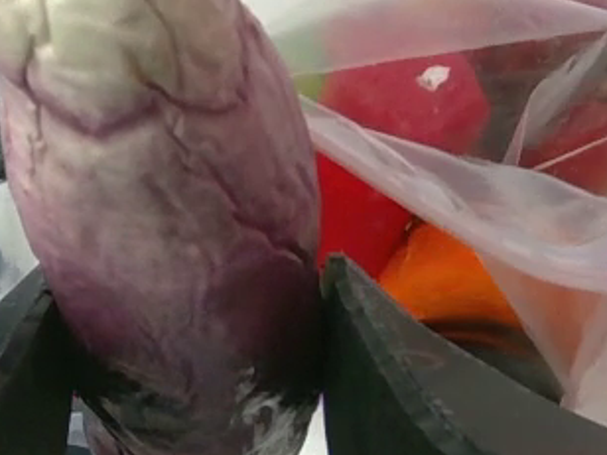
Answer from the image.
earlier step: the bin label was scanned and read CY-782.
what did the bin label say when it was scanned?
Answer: CY-782
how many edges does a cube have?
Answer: twelve
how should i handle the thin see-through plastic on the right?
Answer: move it gently and avoid snagging it, since thin plastic can tear easily.
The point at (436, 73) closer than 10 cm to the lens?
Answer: no
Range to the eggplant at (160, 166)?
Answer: 10 cm
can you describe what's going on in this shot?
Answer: a large, wrinkled purple and pale item fills the left side, with dark gripper-like fingers around its lower part. on the right, bright red and orange items sit in or behind thin, see-through plastic.
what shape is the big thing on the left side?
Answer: long and rounded, roughly cylindrical
